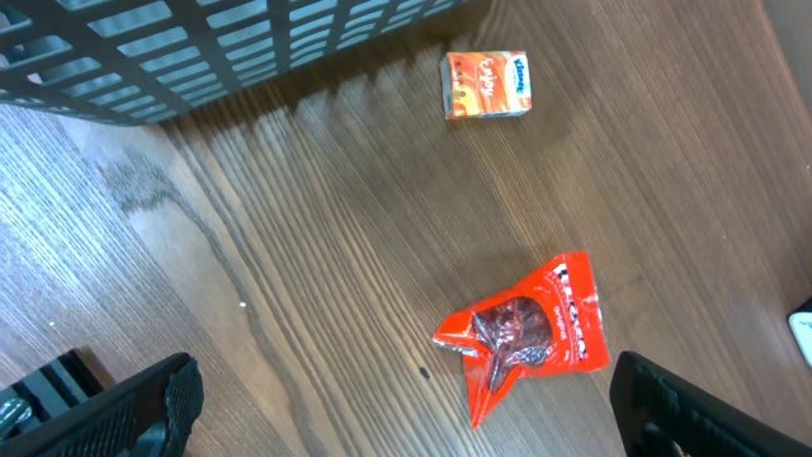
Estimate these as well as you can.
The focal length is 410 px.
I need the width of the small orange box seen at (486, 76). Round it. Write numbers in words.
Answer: Five centimetres
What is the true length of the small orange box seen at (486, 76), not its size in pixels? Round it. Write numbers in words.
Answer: Eight centimetres
